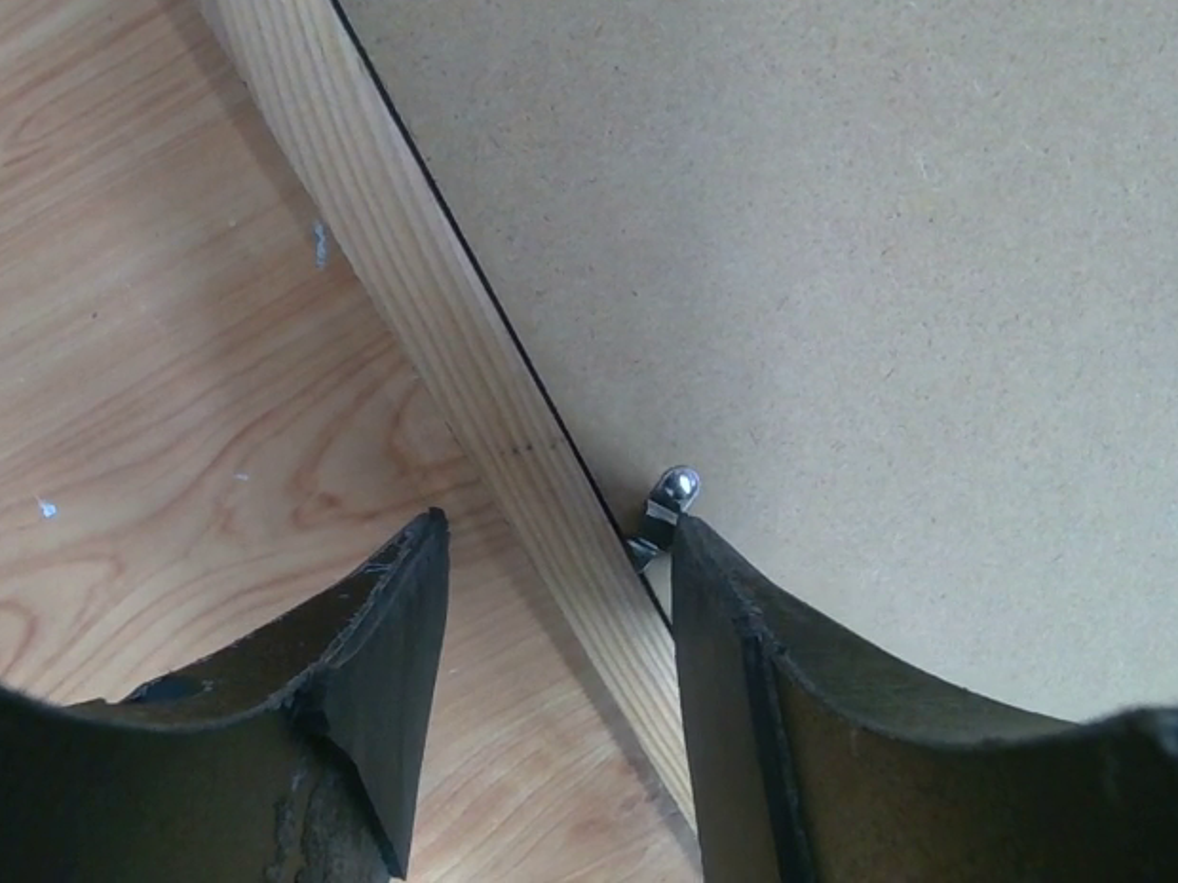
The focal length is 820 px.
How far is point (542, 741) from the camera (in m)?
0.176
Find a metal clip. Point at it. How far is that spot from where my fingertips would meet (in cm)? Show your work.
Where the fingertips would meet: pixel (557, 531), depth ≈ 14.9 cm
Metal clip: pixel (677, 488), depth ≈ 15.1 cm
Forward = object depth - fingertip depth = 15.1 - 14.9 = 0.2 cm
Right of the fingertips ≈ 2.2 cm
Down from the fingertips ≈ -0.8 cm
Distance = √(forward² + right² + down²) = √(0.2² + 2.2² + (-0.8)²) = 2.3 cm
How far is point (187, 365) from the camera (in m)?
0.133
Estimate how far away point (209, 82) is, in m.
0.118
